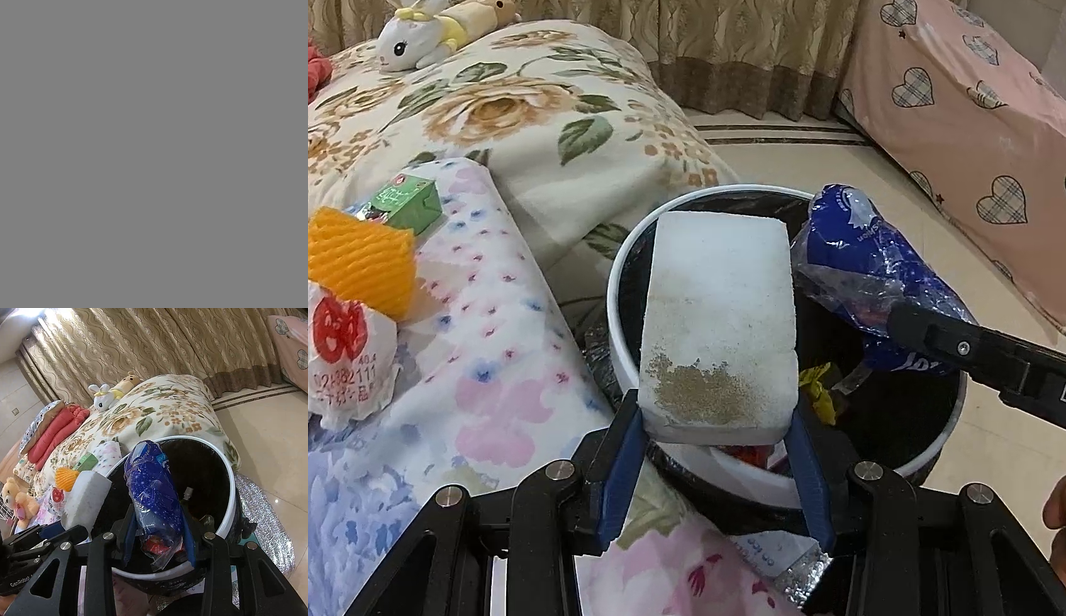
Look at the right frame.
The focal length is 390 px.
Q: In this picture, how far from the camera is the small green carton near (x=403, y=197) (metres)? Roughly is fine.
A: 0.23 m or so.
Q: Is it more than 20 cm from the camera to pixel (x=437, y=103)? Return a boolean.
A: True
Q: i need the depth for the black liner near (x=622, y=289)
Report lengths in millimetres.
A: 185 mm or so.
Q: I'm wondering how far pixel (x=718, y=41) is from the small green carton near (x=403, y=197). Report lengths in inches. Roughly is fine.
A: Approximately 58 in.
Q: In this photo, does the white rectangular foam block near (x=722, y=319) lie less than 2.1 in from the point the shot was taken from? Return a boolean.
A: False
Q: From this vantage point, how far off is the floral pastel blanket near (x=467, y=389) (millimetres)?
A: The camera is 170 mm from the floral pastel blanket near (x=467, y=389).
